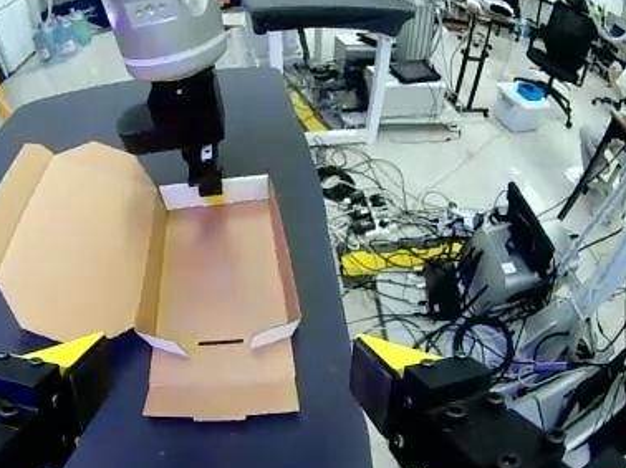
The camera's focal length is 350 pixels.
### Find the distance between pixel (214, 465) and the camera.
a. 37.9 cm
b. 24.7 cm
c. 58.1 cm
b

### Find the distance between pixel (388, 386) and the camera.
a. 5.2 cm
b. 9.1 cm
b

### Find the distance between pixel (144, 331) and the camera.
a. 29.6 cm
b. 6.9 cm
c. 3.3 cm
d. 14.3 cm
a

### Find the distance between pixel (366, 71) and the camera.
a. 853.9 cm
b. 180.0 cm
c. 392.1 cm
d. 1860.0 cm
b

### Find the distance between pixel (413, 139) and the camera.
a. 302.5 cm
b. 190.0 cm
b

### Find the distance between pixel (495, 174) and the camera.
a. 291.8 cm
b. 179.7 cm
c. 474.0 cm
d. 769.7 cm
b

